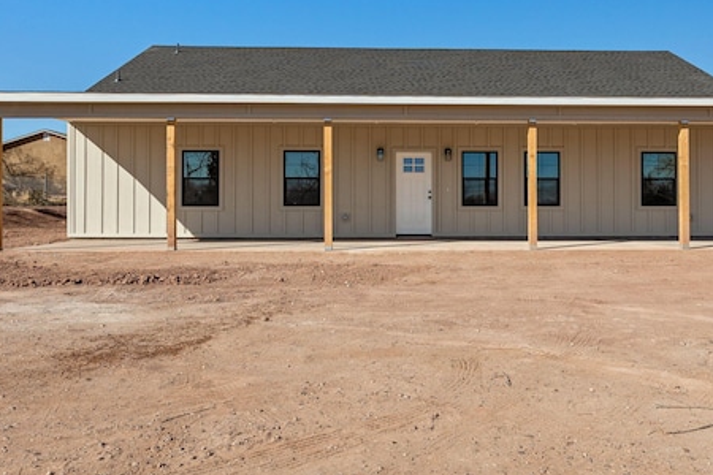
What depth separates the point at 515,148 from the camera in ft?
49.0

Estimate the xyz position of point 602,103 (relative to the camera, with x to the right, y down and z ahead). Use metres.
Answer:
(4.69, -2.55, 12.11)

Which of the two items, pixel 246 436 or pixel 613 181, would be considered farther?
pixel 613 181

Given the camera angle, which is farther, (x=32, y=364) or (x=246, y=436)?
(x=32, y=364)

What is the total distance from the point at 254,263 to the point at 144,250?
3112 millimetres

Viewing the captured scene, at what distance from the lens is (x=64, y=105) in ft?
41.1

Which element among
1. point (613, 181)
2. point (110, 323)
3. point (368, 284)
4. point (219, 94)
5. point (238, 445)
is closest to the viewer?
point (238, 445)

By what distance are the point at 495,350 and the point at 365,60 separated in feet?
42.1

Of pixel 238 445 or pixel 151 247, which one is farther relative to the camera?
pixel 151 247

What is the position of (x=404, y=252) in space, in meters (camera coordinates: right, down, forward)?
(0.91, 0.28, 12.34)

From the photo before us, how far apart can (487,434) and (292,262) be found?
8003 mm

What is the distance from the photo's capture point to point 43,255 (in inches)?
485

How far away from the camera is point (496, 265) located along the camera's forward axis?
35.0 ft

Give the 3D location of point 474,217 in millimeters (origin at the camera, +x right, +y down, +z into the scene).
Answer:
(2741, -462, 15116)

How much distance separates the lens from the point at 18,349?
17.5ft

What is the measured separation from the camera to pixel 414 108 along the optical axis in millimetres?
12514

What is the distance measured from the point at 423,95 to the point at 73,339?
27.3 ft

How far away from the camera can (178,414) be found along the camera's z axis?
3801 millimetres

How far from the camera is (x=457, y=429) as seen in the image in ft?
11.4

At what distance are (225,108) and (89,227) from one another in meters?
5.16

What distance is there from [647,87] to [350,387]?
40.4 feet

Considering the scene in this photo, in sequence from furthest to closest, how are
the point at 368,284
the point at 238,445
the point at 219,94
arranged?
the point at 219,94 > the point at 368,284 > the point at 238,445

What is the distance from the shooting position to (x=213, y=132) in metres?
15.2
